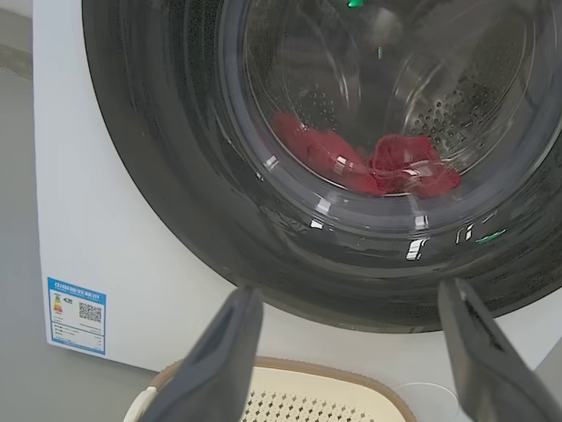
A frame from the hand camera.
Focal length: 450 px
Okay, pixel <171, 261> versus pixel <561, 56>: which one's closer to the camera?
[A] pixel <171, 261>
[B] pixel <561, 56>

B

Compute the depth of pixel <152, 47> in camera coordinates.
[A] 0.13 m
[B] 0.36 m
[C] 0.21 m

B

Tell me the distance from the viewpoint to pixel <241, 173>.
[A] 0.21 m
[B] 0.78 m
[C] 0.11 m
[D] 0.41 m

D

